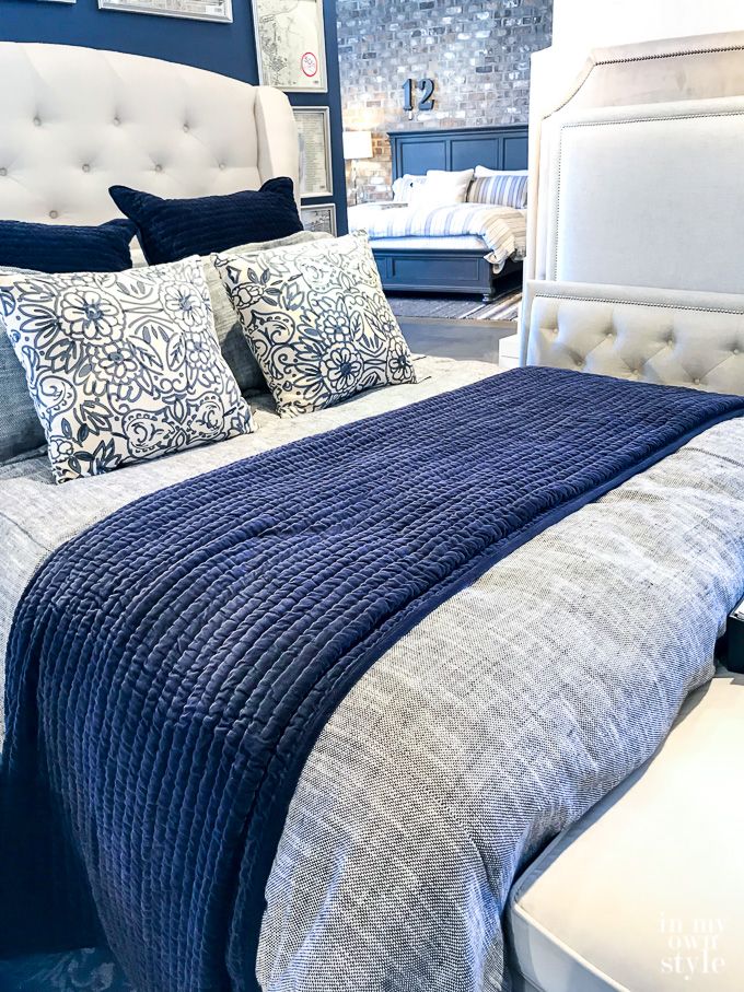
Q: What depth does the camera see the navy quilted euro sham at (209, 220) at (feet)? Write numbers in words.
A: fourteen feet
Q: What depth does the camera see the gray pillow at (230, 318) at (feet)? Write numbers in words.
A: thirteen feet
